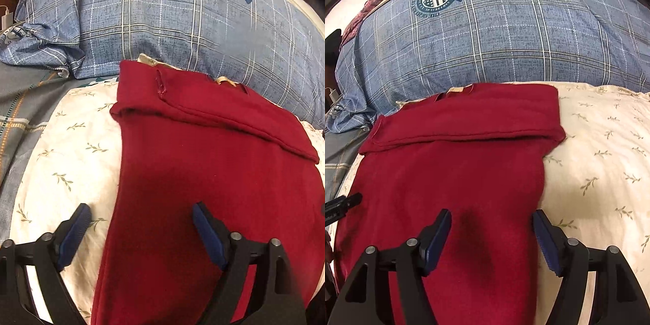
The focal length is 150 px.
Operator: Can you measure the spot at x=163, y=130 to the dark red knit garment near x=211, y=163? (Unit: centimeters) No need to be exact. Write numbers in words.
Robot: six centimetres
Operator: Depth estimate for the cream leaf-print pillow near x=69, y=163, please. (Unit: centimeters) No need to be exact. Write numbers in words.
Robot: thirteen centimetres
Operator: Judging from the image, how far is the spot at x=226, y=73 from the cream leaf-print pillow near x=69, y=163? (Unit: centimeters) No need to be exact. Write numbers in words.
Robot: thirty-seven centimetres
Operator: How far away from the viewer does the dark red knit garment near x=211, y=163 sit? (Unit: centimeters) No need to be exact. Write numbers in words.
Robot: fifteen centimetres
